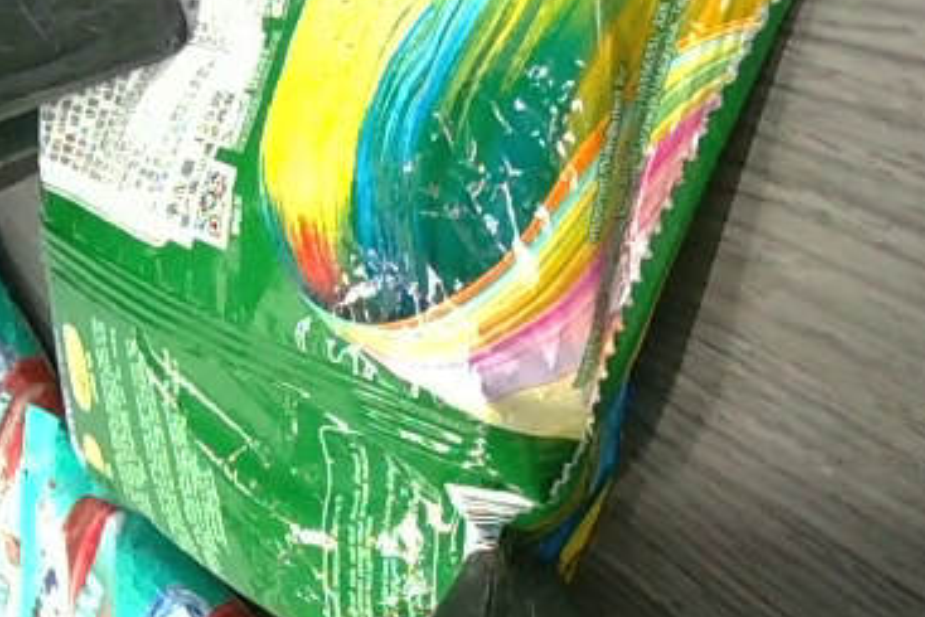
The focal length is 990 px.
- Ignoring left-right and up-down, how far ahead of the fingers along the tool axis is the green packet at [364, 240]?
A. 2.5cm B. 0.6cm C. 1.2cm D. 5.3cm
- A
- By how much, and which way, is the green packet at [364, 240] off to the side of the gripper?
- Left by 2.0cm
